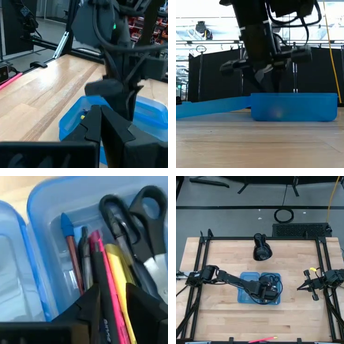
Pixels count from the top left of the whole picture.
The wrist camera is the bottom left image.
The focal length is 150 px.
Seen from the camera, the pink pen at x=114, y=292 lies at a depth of 12 cm.
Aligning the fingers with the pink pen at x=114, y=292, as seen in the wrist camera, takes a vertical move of 1 cm down.
